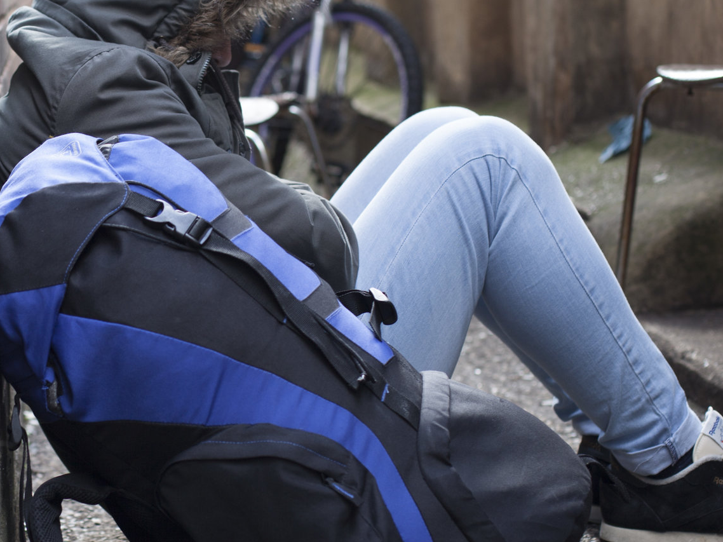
the light blue jeans at (510, 276) distance from lens = 2.3 metres
the black sneaker at (721, 502) z distance from camera = 2.3 metres
the person sitting against wall at (396, 205) depth (from camera) = 2.3 metres
